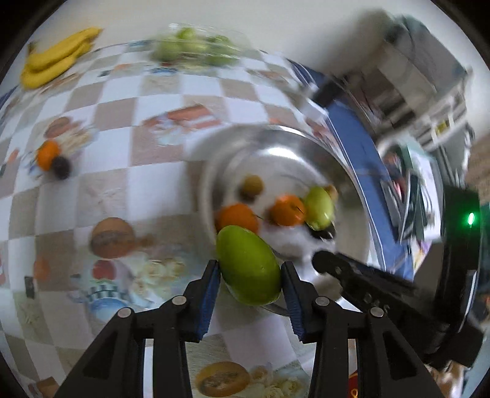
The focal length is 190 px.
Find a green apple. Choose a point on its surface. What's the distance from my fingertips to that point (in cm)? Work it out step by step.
Where the fingertips would meet: at (247, 264), depth ≈ 13.1 cm
Green apple: at (249, 267), depth ≈ 10.3 cm
Ahead = object depth − fingertip depth = 10.3 − 13.1 = -2.8 cm
Right of the fingertips ≈ 0.1 cm
Down from the fingertips ≈ -0.6 cm
Total distance = √(ahead² + right² + down²) = √((-2.8)² + 0.1² + (-0.6)²) = 2.9 cm
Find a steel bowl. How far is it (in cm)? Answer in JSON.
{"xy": [291, 162], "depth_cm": 25.4}
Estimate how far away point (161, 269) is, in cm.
15.6
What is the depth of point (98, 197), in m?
0.148
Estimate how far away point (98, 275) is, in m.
0.128
